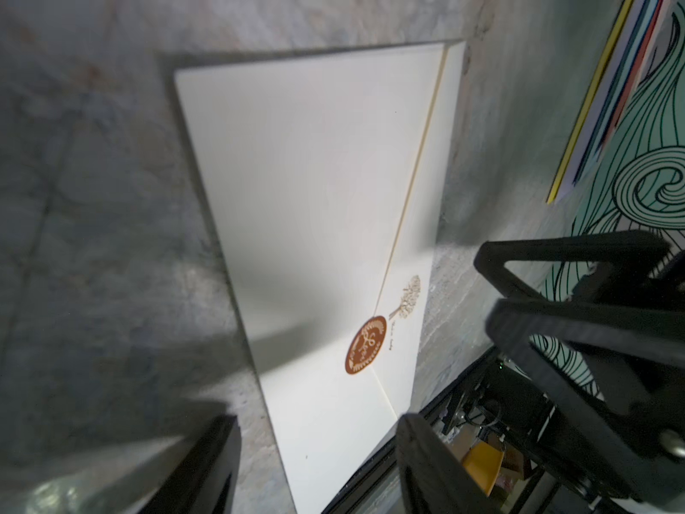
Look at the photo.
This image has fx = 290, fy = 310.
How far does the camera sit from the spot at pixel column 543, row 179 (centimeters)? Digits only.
27.9
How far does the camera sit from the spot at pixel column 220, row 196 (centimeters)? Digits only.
6.6
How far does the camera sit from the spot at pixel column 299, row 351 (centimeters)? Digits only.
10.9
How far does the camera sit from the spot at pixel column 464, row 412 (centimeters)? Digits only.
36.5
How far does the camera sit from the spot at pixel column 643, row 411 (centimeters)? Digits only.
12.3
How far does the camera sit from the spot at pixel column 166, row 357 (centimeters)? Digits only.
7.0
